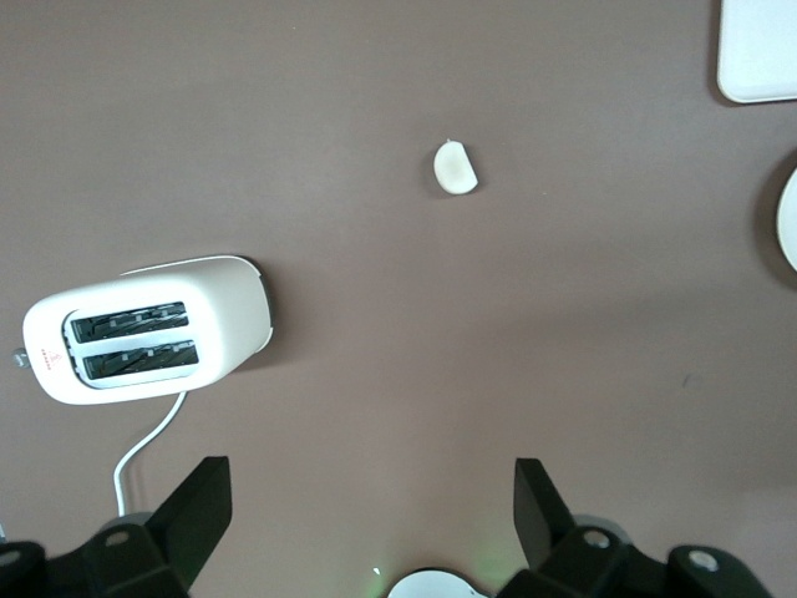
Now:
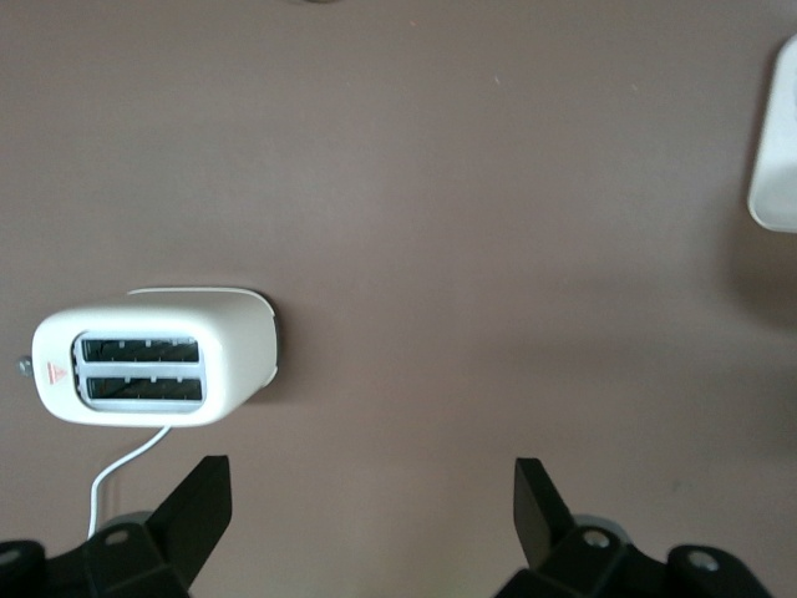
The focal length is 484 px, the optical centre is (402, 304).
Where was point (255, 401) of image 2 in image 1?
[256, 363]
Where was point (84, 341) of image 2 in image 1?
[73, 322]
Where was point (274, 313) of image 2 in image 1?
[260, 273]
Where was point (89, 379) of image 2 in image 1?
[85, 359]
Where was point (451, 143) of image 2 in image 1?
[413, 76]
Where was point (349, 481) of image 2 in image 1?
[361, 432]
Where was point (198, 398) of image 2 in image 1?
[195, 361]
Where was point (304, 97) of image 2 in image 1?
[258, 51]
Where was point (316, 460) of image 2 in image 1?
[326, 416]
